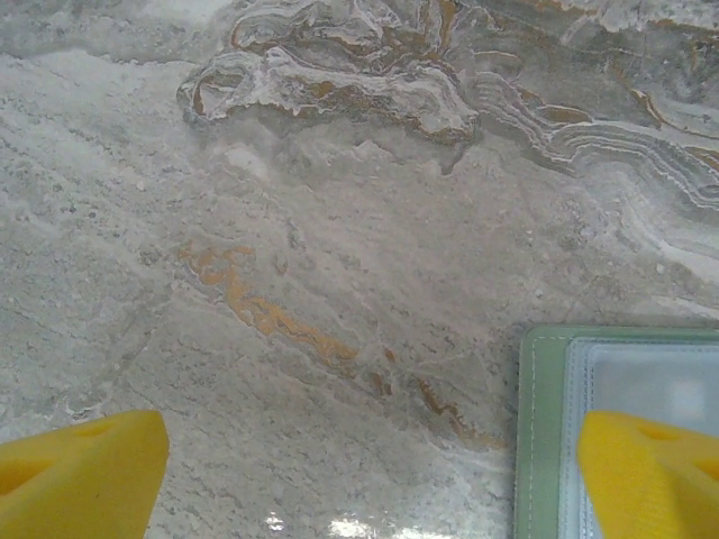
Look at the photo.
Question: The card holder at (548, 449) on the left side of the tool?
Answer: no

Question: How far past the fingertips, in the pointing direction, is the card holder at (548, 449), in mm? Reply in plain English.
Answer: Roughly 30 mm.

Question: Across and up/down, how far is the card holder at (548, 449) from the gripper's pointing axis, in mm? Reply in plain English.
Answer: The gripper should go 55 mm right and 37 mm down.

